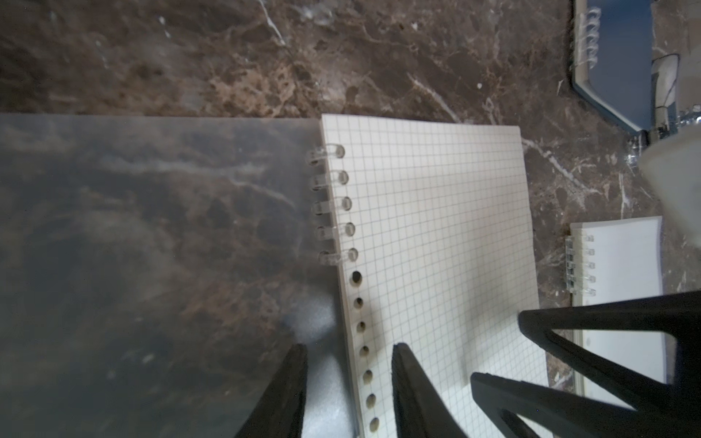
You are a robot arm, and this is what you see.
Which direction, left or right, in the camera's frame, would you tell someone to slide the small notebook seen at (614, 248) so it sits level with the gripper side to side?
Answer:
left
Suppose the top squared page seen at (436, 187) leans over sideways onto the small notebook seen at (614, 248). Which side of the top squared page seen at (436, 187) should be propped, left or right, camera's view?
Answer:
right
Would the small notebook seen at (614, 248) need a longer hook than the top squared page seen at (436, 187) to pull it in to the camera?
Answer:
yes
